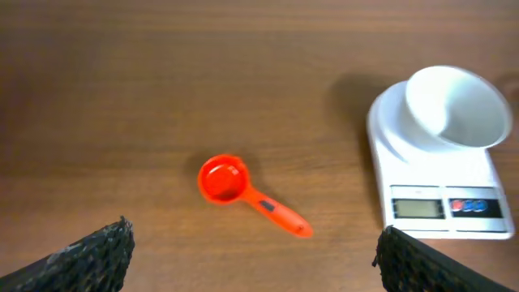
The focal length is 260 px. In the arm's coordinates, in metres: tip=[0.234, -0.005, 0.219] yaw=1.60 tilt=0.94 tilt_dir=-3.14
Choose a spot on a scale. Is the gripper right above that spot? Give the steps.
Scale: at (443, 199)
Where the gripper would land: (251, 269)
Gap right in the picture ≈ 0.239 m
Gap up in the picture ≈ 0.080 m
Picture right, in the arm's axes = (cos(yaw), sin(yaw)) = (cos(1.60), sin(1.60)) = (-0.029, 1.000)
Picture up, in the arm's axes = (-sin(yaw), cos(yaw)) = (-1.000, -0.029)
Move = gap right × picture right + gap up × picture up = 0.239 × (-0.029, 1.000) + 0.080 × (-1.000, -0.029) = (-0.087, 0.237) m
New position = tip + move = (0.234, -0.005) + (-0.087, 0.237) = (0.147, 0.232) m
Length of the move = √((-0.087)² + 0.237²) = 0.252 m
Lined up (within 0.02 m)? 0.252 ≥ 0.02, so no
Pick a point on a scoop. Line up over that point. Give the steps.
Scoop: at (225, 186)
Where the gripper would land: (251, 269)
Gap right in the picture ≈ -0.033 m
Gap up in the picture ≈ 0.094 m
Picture right, in the arm's axes = (cos(yaw), sin(yaw)) = (cos(1.60), sin(1.60)) = (-0.029, 1.000)
Picture up, in the arm's axes = (-sin(yaw), cos(yaw)) = (-1.000, -0.029)
Move = gap right × picture right + gap up × picture up = -0.033 × (-0.029, 1.000) + 0.094 × (-1.000, -0.029) = (-0.093, -0.036) m
New position = tip + move = (0.234, -0.005) + (-0.093, -0.036) = (0.141, -0.041) m
Length of the move = √((-0.093)² + (-0.036)²) = 0.100 m
Lined up already (within 0.02 m)? 0.100 ≥ 0.02, so no
